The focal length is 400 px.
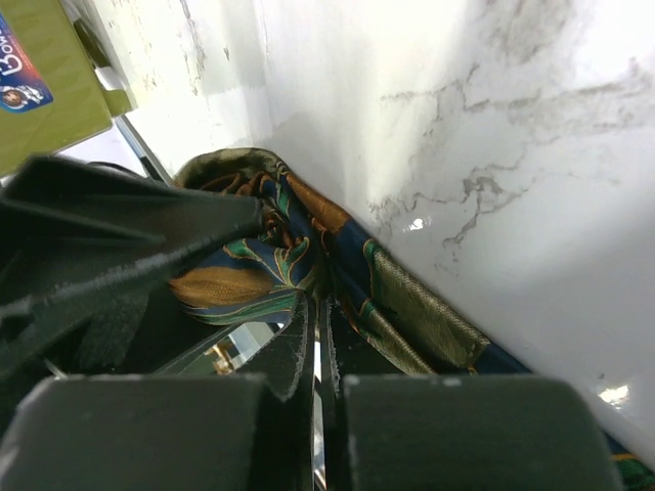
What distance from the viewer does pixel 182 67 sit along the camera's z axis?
200mm

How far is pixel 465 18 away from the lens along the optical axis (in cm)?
6.1

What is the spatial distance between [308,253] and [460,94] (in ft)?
0.261

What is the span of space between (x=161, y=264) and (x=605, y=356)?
0.118m

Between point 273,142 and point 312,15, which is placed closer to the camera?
point 312,15

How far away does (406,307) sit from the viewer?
116mm

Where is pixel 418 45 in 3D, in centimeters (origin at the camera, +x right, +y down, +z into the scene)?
(1.6, -3.6, 7.1)

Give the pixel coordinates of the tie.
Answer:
(257, 281)

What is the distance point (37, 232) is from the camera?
0.432 ft

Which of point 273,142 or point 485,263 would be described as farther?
point 273,142

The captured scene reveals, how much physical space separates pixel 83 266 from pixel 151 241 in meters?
0.021

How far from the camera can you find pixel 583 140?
5.5 centimetres

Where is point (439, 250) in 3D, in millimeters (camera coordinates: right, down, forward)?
(27, 1, 96)

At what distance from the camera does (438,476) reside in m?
0.029

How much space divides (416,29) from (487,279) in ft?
0.170

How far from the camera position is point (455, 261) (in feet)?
0.303

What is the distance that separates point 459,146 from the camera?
0.074 metres

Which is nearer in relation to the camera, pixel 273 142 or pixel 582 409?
pixel 582 409
